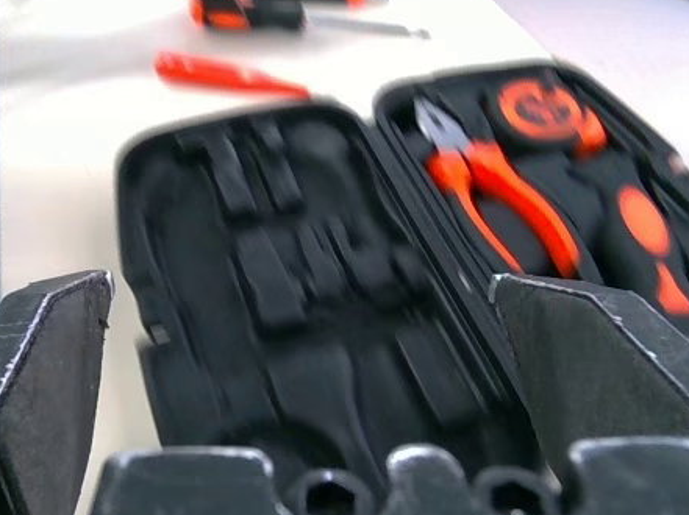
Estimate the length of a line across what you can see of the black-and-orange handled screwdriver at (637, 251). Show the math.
Physical span ≈ 3.8 cm
Endpoints: (601, 269), (672, 234)
Apparent span = √((672 − 601)² + (269 − 234)²) = 79 px
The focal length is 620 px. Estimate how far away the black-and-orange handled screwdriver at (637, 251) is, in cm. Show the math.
Distance from the camera = focal length × physical span ÷ apparent span = 620 × 3.8 ÷ 79 = 29.8 cm
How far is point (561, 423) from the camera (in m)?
0.08
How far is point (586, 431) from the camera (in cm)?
7.7
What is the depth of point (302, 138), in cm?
35.2
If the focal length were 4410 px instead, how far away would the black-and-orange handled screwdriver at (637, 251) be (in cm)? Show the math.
Distance from the camera = focal length × physical span ÷ apparent span = 4410 × 3.8 ÷ 79 = 212.1 cm
